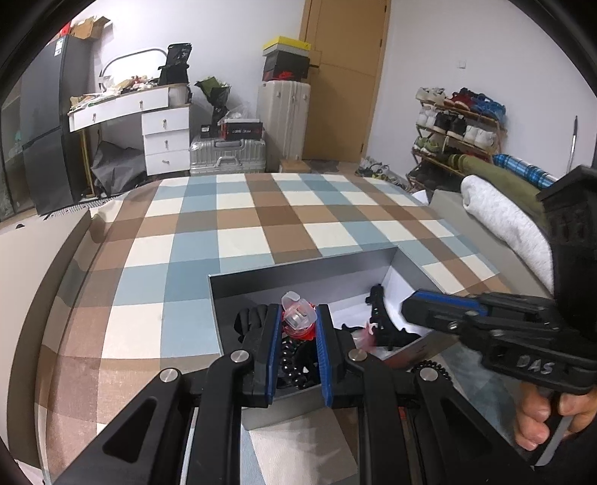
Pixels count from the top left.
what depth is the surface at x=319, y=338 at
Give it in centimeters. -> approximately 9.3 centimeters
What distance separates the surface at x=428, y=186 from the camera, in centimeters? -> approximately 144.3 centimeters
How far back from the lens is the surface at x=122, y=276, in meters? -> approximately 0.215 meters
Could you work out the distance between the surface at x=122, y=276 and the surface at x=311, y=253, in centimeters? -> approximately 24.2 centimeters
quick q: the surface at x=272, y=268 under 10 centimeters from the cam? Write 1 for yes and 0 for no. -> 0
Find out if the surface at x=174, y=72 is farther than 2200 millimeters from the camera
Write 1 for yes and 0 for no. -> 0
